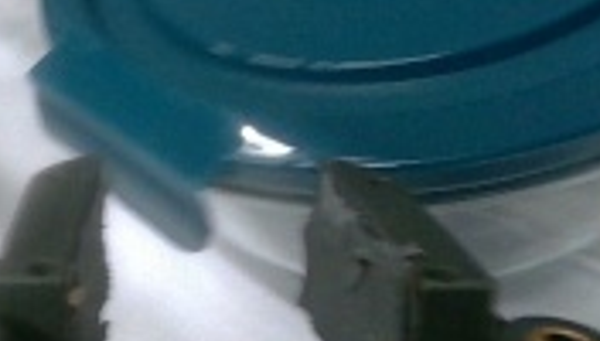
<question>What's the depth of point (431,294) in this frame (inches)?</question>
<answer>3.0 in</answer>
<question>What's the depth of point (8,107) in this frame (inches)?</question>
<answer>10.1 in</answer>
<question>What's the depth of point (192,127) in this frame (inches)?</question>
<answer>5.2 in</answer>
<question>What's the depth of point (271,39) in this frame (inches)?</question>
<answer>6.0 in</answer>
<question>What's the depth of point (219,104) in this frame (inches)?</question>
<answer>5.4 in</answer>
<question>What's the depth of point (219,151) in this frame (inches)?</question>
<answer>4.5 in</answer>
